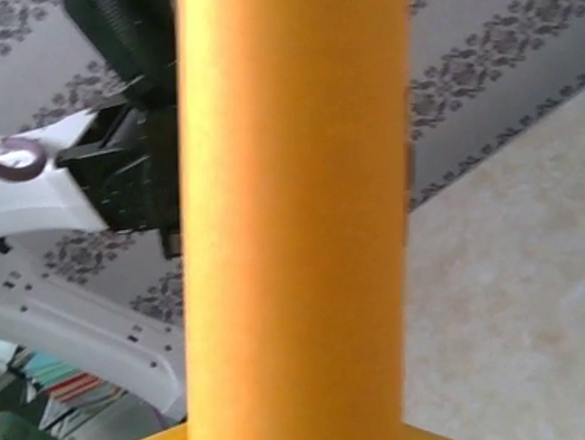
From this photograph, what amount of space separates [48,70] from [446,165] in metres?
0.501

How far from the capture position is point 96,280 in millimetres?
828

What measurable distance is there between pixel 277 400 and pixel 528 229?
23.05 inches

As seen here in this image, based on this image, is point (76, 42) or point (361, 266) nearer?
point (361, 266)

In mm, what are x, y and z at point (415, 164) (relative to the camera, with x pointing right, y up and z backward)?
(161, 73, -794)

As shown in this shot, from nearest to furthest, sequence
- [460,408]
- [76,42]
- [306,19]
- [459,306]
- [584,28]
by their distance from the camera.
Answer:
1. [306,19]
2. [460,408]
3. [459,306]
4. [76,42]
5. [584,28]

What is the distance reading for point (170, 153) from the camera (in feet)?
1.023

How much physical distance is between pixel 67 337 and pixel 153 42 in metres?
0.284

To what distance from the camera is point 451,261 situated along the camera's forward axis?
2.073ft

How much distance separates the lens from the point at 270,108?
0.166 ft

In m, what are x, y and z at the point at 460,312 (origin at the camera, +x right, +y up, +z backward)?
(0.160, -0.088, -0.576)

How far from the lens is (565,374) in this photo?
1.511 feet

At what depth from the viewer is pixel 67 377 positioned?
907 millimetres

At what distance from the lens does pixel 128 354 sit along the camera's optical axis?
47.9 cm

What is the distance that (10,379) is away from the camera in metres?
1.302

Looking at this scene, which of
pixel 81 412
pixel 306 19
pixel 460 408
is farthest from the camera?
pixel 81 412

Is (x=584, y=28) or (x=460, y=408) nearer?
(x=460, y=408)

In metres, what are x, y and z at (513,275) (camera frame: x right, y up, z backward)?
(0.204, -0.051, -0.562)

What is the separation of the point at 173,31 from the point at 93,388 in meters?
0.769

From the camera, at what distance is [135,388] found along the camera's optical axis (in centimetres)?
49.4

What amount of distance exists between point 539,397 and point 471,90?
0.413 meters

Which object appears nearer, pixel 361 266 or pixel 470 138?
pixel 361 266

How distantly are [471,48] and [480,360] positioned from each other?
38.7cm
